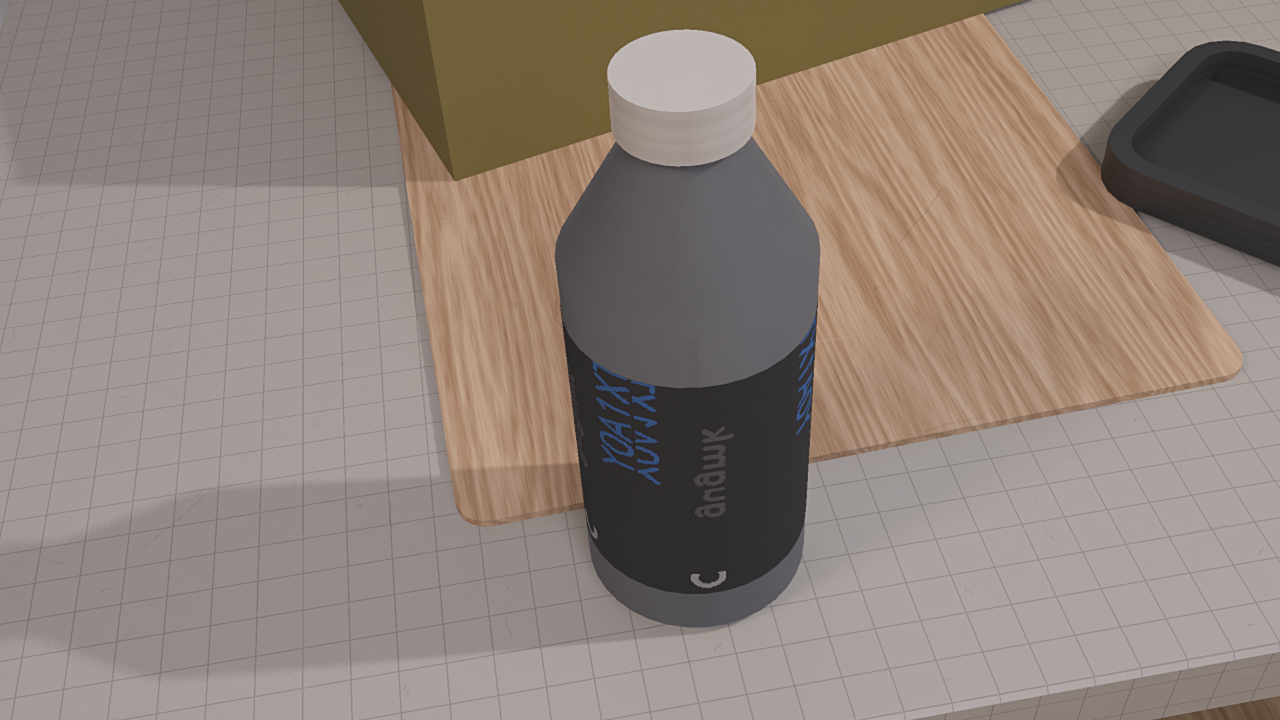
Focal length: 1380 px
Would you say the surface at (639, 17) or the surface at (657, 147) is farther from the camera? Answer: The surface at (639, 17), by depth.
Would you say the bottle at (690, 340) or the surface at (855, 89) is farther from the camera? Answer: The surface at (855, 89), by depth.
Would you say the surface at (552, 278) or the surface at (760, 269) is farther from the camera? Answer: The surface at (552, 278), by depth.
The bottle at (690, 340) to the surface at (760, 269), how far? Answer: Roughly 2.1 centimeters in a straight line.
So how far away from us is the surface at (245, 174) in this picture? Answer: The surface at (245, 174) sits about 52.1 centimeters away.
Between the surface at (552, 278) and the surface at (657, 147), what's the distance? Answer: I'd say 19.5 centimeters.
